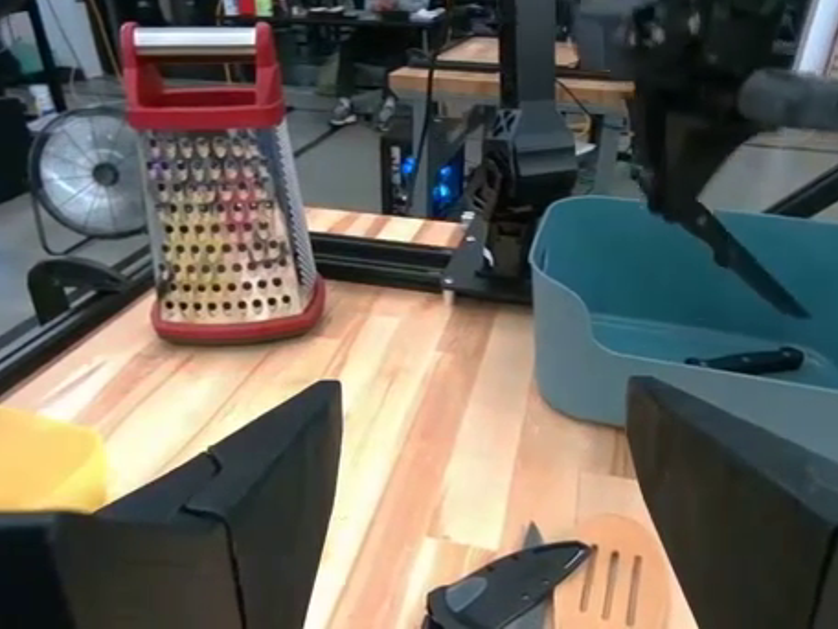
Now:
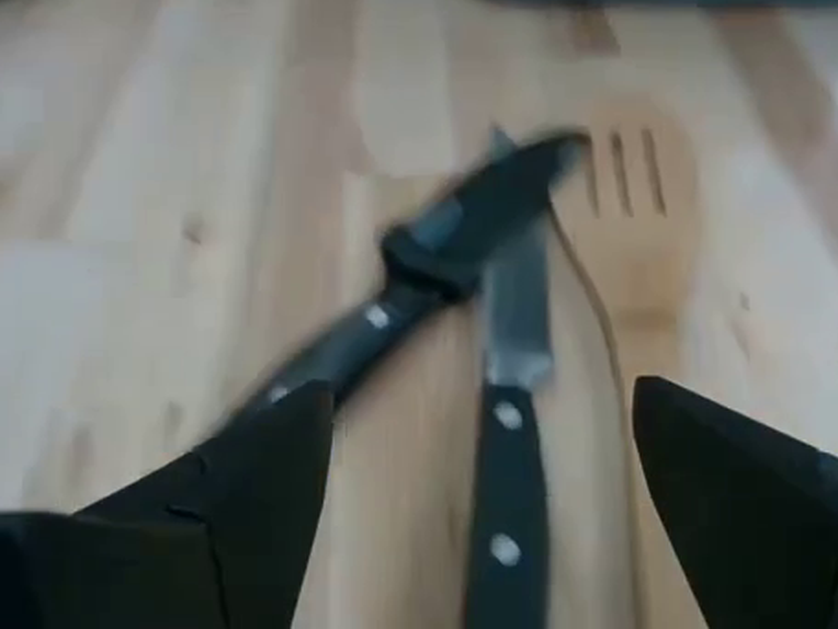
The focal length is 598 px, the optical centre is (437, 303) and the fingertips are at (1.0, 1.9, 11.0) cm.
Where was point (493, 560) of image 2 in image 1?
out of view
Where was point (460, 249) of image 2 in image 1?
[476, 618]
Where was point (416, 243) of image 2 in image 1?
[447, 605]
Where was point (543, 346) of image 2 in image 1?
out of view
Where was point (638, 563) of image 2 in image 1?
out of view
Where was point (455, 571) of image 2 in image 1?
out of view
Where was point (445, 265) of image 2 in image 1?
[464, 627]
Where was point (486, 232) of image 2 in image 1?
[499, 607]
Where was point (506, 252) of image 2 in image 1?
[508, 627]
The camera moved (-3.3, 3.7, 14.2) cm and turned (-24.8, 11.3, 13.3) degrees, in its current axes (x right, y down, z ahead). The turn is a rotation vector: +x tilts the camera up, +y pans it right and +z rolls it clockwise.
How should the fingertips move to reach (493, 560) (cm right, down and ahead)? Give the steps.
Match in image 1: out of view, so can't triangulate
Depth by eye ≈ 14.9 cm
Right of the camera = (x - centre x) · depth / focal length = (493 - 437) · 14.9 / 598 = 1.4 cm
Down from the camera = (y - centre y) · depth / focal length = (560 - 303) · 14.9 / 598 = 6.4 cm
From the fingertips = (right, down, depth) - fingertips = (1.4, 6.4, 14.9) - (1.0, 1.9, 11.0) = (0.4, 4.5, 3.9) cm
Would closing now pinch that exact spot? no
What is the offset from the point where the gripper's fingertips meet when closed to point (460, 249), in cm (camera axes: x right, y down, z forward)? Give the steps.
Match in image 1: (476, 618)
Lens distortion: small
Corrected for the turn = (476, 618) rotated by (24.8, -11.3, -13.3) degrees = (394, 333)
Parallax in y = 333 - 249 = 84 px
Pixels from centre = 333 - 303 = 30 px
Depth = (focal length · move down - pixels from centre · move ahead) / parallax = (598 · 3.7 - 30 · 14.2) / 84 = (2212.6 - 426) / 84 = 1786.6 / 84 = 21.3 cm
Right of the camera = (x - centre x) · depth / focal length = (460 - 437) · 21.3 / 598 = 0.8 cm
Down from the camera = (y - centre y) · depth / focal length = (249 - 303) · 21.3 / 598 = -1.9 cm
From the fingertips = (right, down, depth) - fingertips = (0.8, -1.9, 21.3) - (1.0, 1.9, 11.0) = (-0.2, -3.8, 10.3) cm
Would closing now pinch that exact spot? no
